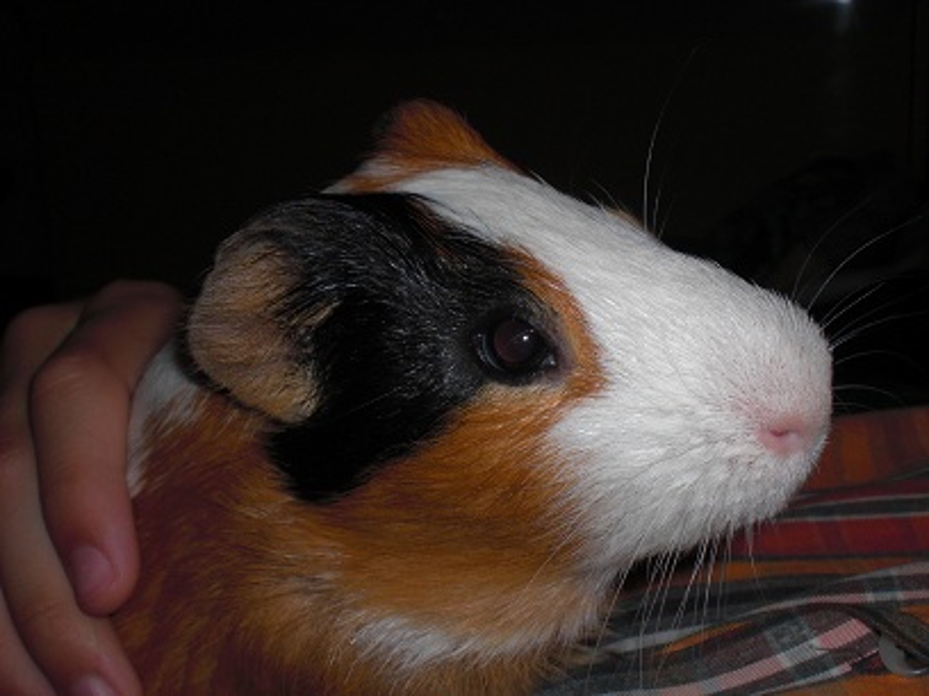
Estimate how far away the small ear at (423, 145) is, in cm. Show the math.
Opposite edges: (328, 189), (512, 164)
Real size ≈ 3.3 cm
Apparent size = sqrt((512 - 328)^2 + (189 - 164)^2) = 186 px
Focal length ≈ 1370 px
Distance from the camera = focal length * real size / apparent size = 1370 * 3.3 / 186 = 24.3 cm
